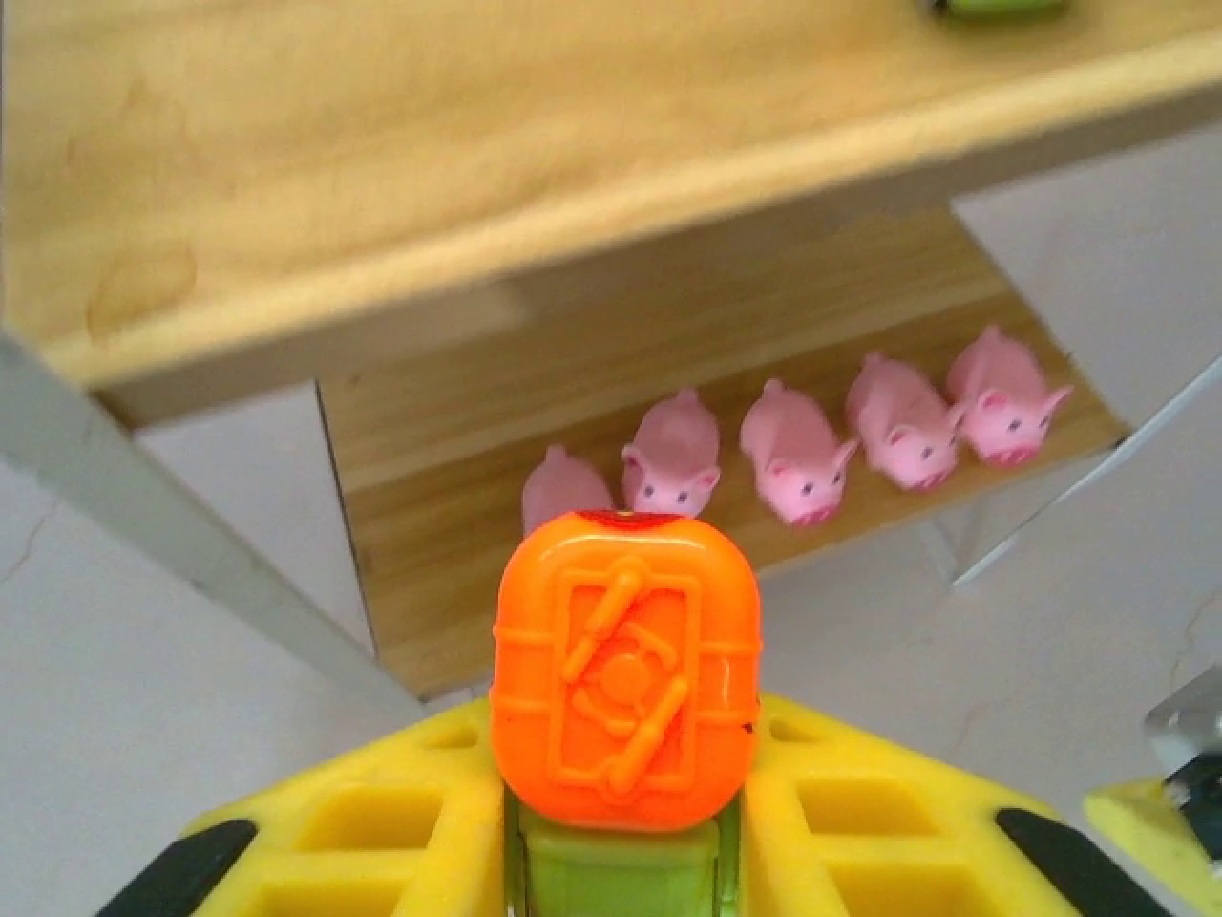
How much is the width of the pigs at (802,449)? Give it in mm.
40
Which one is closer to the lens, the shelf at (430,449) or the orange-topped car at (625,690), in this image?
orange-topped car
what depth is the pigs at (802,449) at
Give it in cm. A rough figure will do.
25
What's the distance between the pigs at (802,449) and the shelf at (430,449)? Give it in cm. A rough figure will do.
13
